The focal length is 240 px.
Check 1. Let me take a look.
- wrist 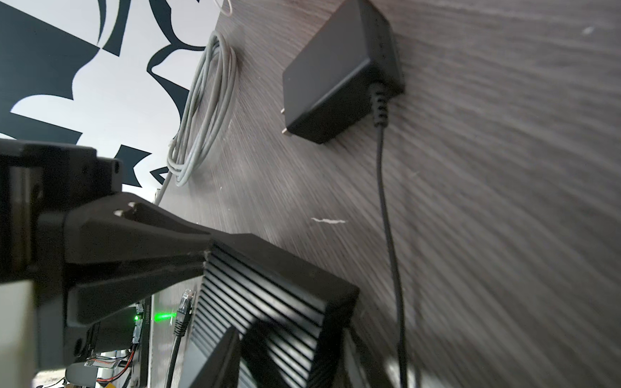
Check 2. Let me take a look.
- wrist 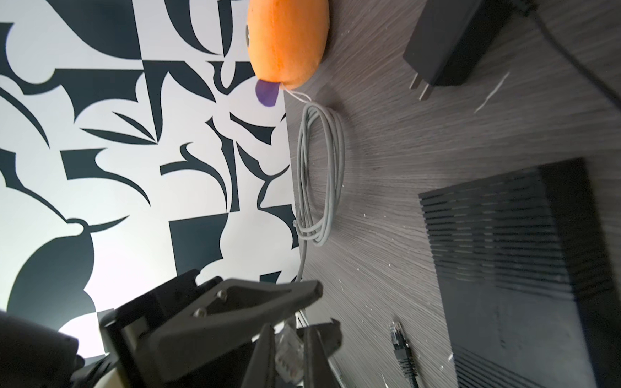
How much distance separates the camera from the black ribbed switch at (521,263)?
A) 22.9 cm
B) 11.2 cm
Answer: B) 11.2 cm
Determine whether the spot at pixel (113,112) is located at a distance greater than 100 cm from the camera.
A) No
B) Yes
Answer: A) No
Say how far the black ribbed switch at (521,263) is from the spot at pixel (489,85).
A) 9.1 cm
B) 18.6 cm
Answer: A) 9.1 cm
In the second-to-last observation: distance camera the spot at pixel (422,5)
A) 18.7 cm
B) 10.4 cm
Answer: B) 10.4 cm
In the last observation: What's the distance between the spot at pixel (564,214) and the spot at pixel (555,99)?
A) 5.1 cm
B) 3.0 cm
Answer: A) 5.1 cm
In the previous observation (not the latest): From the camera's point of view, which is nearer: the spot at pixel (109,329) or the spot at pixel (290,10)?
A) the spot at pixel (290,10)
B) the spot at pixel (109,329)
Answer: A) the spot at pixel (290,10)
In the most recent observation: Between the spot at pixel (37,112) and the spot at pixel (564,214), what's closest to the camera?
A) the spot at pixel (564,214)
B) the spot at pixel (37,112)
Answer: A) the spot at pixel (564,214)
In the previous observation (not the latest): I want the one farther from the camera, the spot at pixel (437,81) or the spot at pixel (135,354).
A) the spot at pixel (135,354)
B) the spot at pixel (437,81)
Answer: A) the spot at pixel (135,354)
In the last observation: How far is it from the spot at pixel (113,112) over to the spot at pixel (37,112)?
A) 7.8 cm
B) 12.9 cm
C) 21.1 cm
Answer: B) 12.9 cm
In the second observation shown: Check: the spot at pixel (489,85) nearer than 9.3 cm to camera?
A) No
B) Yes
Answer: A) No
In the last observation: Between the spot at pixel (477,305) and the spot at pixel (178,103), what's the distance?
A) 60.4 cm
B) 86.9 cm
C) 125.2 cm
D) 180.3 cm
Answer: A) 60.4 cm
